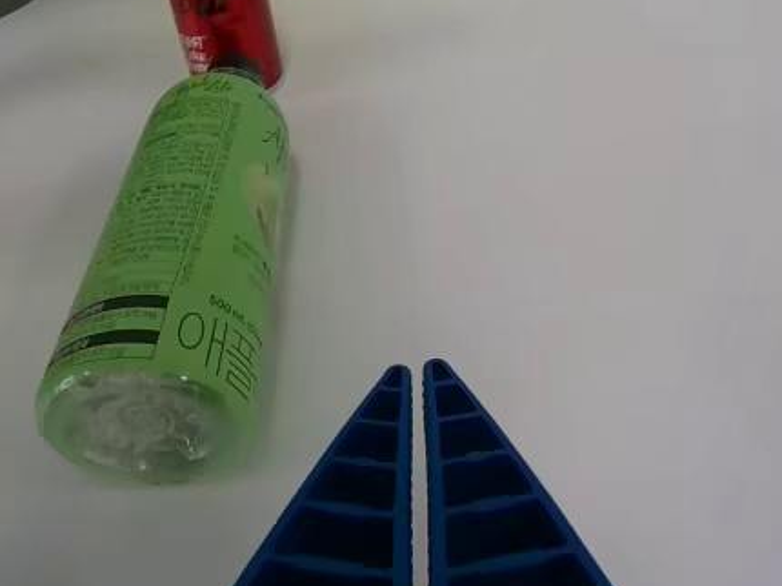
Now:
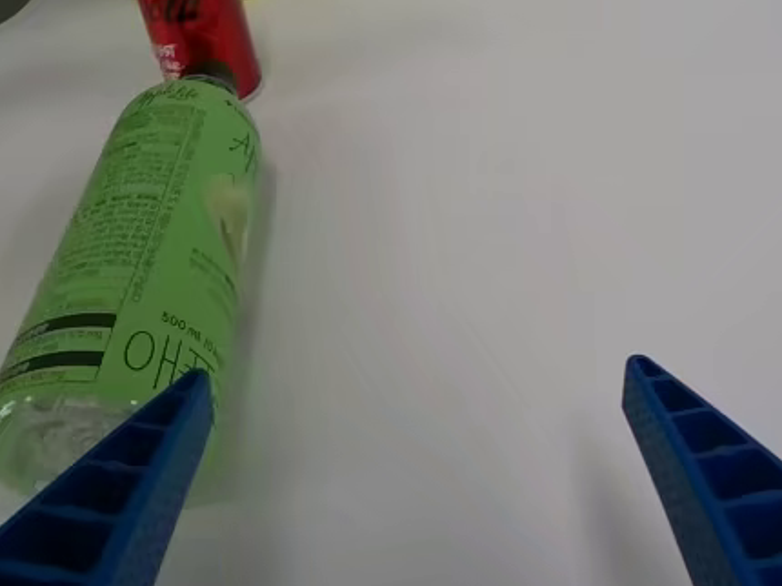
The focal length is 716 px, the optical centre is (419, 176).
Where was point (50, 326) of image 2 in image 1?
[105, 306]
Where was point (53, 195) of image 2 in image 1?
[82, 179]
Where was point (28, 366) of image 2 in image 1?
[87, 343]
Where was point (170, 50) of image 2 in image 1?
[198, 41]
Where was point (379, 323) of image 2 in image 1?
[402, 310]
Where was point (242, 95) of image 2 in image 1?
[267, 87]
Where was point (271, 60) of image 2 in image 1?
[291, 53]
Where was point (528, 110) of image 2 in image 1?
[542, 110]
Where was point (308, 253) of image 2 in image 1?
[332, 243]
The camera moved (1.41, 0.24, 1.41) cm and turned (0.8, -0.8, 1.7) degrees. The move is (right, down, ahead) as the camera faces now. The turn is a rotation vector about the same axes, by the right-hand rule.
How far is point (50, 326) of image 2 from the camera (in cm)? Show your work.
In image 1: (105, 306)
Lens distortion: small
With the camera's turn undone = (105, 306) rotated by (-0.8, 0.8, -1.7) degrees = (120, 325)
Disparity in x = 120 − 50 = 70 px
Pixels from centre = 120 − 419 = -299 px
Depth = (focal length × move right − pixels from centre × move ahead) / disparity = (716 × 1.41 − (-299) × 1.41) / 70 = (1009.56 − (-421.59)) / 70 = 1431.15 / 70 = 20.4 cm
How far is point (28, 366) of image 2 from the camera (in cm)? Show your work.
In image 1: (87, 343)
Lens distortion: small
With the camera's turn undone = (87, 343) rotated by (-0.8, 0.8, -1.7) degrees = (103, 362)
Disparity in x = 103 − 28 = 75 px
Pixels from centre = 103 − 419 = -316 px
Depth = (focal length × move right − pixels from centre × move ahead) / disparity = (716 × 1.41 − (-316) × 1.41) / 75 = (1009.56 − (-445.56)) / 75 = 1455.12 / 75 = 19.4 cm
